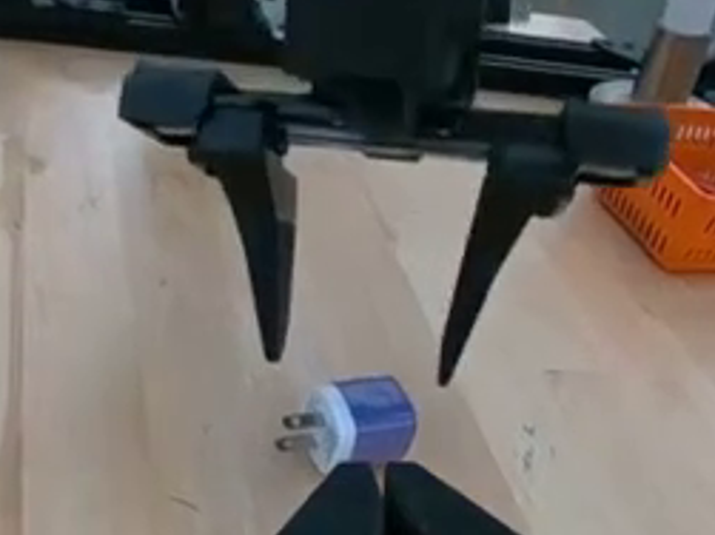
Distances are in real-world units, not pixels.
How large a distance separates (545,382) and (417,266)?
95 millimetres

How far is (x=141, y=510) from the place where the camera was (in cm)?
31.0

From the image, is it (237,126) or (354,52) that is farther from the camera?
(237,126)

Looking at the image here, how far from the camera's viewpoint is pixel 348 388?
1.133 ft

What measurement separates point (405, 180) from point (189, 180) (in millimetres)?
134

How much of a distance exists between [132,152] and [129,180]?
3.2cm

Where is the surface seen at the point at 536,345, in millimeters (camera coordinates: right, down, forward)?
(86, 39, 454)

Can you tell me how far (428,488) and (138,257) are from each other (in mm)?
355

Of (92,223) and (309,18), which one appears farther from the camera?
(92,223)

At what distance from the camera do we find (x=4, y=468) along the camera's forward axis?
31.0 cm

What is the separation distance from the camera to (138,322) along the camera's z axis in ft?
1.289

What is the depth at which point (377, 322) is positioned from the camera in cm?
43.7

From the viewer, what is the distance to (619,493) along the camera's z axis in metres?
0.382

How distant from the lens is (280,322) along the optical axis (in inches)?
13.07

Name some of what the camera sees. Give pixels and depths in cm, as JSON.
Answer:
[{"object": "purple plug adapter", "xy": [360, 422], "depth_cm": 33.5}]

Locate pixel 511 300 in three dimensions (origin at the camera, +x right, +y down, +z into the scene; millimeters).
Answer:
(78, 18, 482)

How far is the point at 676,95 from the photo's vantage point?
0.674m

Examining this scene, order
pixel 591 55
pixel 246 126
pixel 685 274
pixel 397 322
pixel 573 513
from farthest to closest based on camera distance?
pixel 591 55 > pixel 685 274 > pixel 397 322 > pixel 573 513 > pixel 246 126
